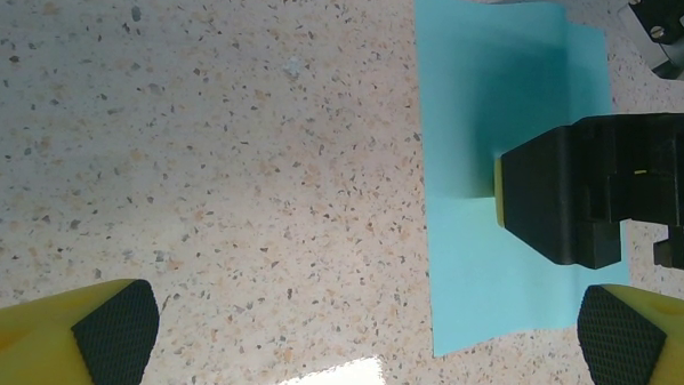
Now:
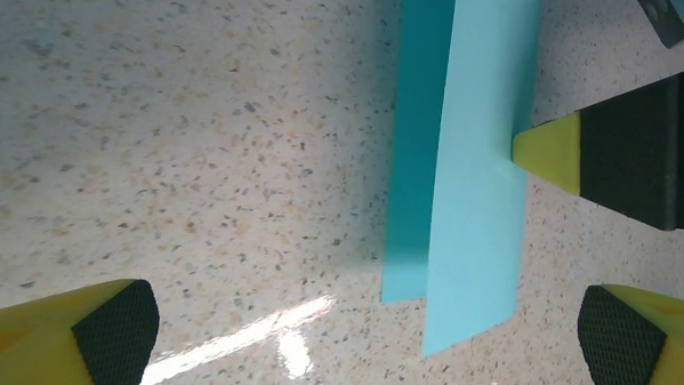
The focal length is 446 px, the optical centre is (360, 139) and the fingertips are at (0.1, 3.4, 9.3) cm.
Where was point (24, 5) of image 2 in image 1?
[286, 45]
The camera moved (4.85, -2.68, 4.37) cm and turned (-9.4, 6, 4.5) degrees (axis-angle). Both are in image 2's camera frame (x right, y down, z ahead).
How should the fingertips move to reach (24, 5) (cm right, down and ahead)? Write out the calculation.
Same point in image 1: (286, 45)
Lens distortion: small
Without the rotation = (286, 45) rotated by (9.4, -6, -4.5) degrees = (221, -30)
Parallax in x = 221 - 24 = 197 px
Pixels from centre = 221 - 360 = -139 px
Depth = (focal length · move right - pixels from centre · move ahead) / parallax = (446 · 4.85 - (-139) · 4.37) / 197 = (2163.1 - (-607.43)) / 197 = 2770.53 / 197 = 14.1 cm
Right of the camera ≈ -10.8 cm
Down from the camera ≈ -4.3 cm
From the fingertips = (right, down, depth) - fingertips = (-10.8, -4.3, 14.1) - (0.1, 3.4, 9.3) = (-10.9, -7.7, 4.8) cm
Is that point where the fingertips would close? no
